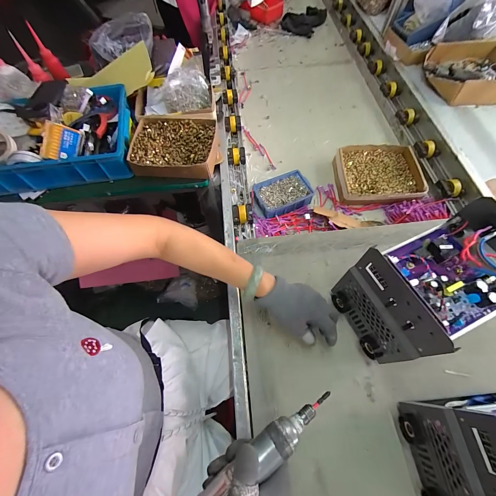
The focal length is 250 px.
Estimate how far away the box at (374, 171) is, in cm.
70.9
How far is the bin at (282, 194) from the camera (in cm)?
68.7
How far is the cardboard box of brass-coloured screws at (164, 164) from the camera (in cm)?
66.2
